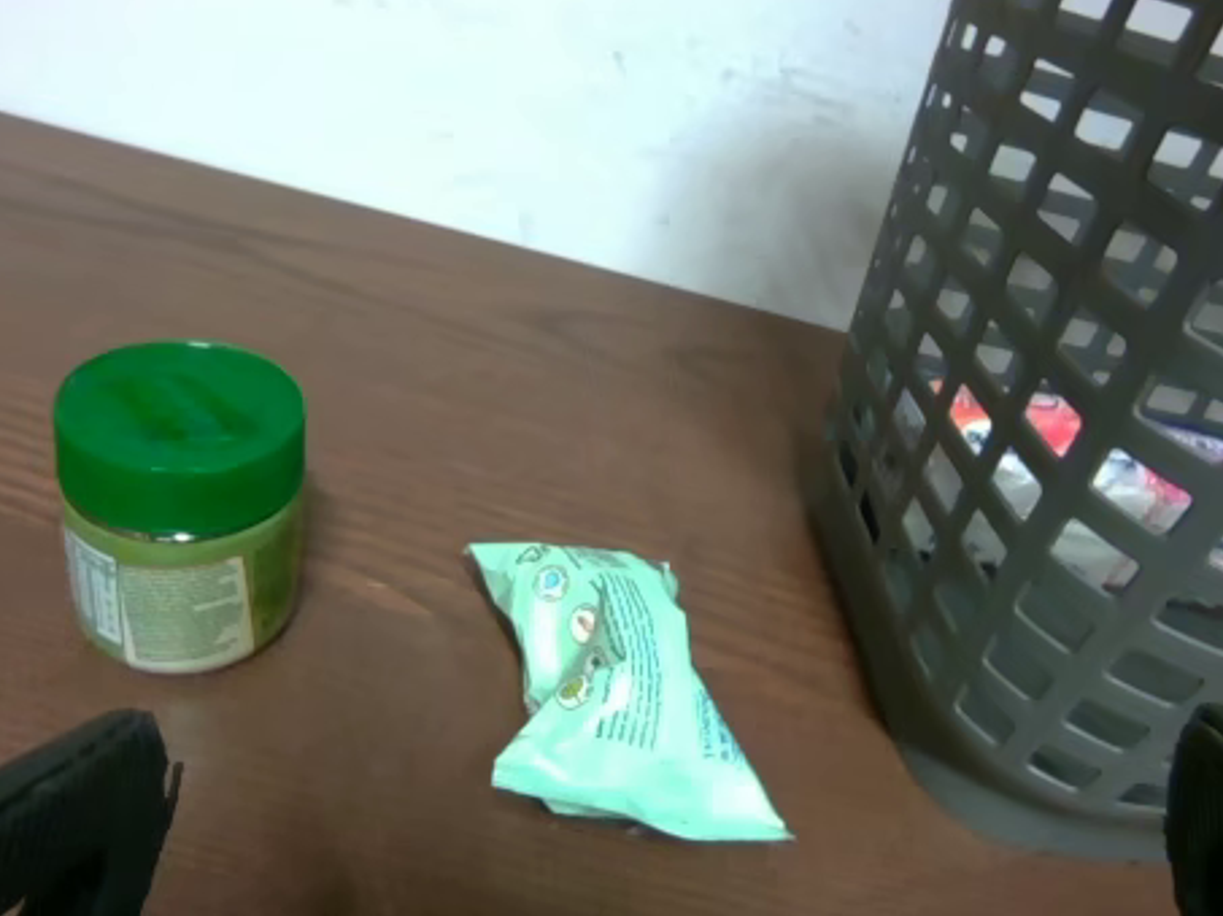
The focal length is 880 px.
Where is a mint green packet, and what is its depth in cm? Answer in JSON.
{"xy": [622, 749], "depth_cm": 24.0}
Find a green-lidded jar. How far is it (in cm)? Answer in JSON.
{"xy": [184, 409], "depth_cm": 24.4}
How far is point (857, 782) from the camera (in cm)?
30.0
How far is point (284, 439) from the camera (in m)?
0.245
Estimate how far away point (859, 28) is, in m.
0.517
